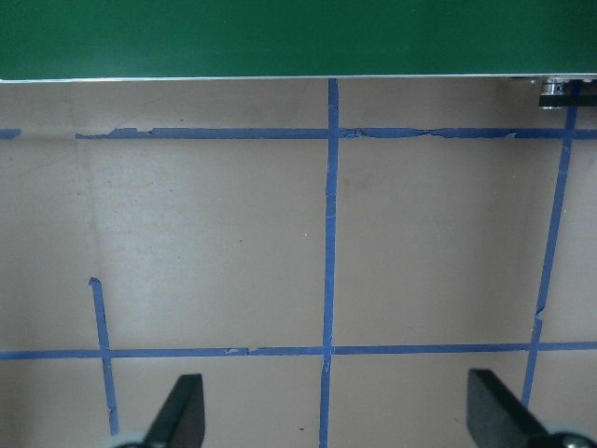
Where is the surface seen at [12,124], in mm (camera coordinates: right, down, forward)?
(-275, -95, 412)

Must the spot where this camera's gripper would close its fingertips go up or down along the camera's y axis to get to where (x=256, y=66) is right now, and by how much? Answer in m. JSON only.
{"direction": "up", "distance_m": 0.180}

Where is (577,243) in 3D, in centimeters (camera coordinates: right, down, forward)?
(29.8, 2.0, 46.4)

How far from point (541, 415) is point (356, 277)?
0.294 m

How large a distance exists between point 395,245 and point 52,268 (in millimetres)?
359

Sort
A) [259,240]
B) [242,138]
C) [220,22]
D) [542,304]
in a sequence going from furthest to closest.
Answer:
[542,304], [259,240], [242,138], [220,22]

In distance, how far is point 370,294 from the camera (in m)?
0.472

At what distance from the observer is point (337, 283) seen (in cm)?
46.7

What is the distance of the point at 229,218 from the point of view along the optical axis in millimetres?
444

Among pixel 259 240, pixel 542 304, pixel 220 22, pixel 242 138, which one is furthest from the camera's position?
pixel 542 304

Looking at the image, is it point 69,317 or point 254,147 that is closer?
point 254,147

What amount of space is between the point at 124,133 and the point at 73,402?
0.314 meters

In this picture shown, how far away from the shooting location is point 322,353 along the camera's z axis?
48.8cm

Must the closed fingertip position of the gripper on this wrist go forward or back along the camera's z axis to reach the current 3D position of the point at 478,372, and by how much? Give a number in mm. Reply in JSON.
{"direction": "back", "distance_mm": 21}

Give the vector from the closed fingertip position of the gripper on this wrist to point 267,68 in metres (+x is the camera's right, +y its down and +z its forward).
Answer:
(-0.038, -0.179, 0.179)

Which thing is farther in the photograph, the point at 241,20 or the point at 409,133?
the point at 409,133

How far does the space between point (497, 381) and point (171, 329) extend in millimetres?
402

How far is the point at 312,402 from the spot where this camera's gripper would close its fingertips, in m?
0.375

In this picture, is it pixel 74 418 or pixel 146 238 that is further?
pixel 74 418

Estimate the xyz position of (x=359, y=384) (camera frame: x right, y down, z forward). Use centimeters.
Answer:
(6.8, 18.4, 50.0)

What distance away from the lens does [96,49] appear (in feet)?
1.095

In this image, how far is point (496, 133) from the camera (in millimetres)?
431

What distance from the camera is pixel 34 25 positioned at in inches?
12.93

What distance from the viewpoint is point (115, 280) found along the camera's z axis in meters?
0.457

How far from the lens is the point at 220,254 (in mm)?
454

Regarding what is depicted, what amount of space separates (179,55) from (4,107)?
201 millimetres

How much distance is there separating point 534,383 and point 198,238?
1.384 feet
